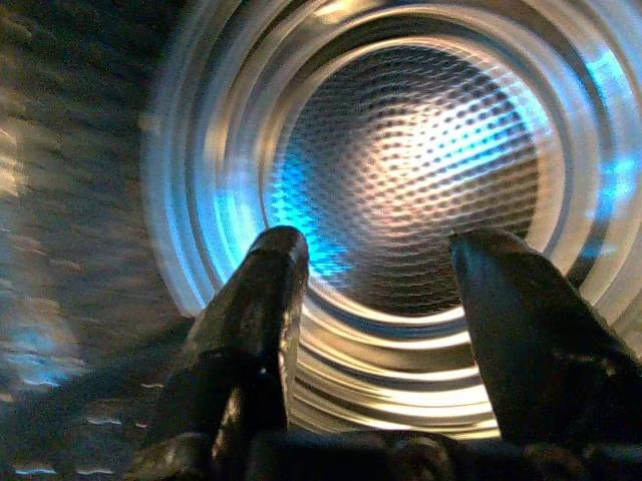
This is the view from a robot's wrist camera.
(1) checking depth order, point (426, 37) or point (573, 35) nearer the camera?
Solution: Point (573, 35)
(2) Is point (487, 364) farther from the camera than point (455, 191), or is it the other way around?
Solution: Point (455, 191)
(3) Tell me how far into the scene point (336, 189) sits, measured from the camera. Report lengths in cm.
Solution: Around 49.0 centimetres
(4) Looking at this photo, what's the depth of point (473, 76)? Report lengths in cm.
Solution: Around 42.6 centimetres
(5) What's the distance between point (473, 76) and point (426, 37)? Report lengths in cm.
Solution: Around 6.6 centimetres
(6) What's the depth to point (477, 309)? Report lengths in cm.
Solution: Around 8.7 centimetres
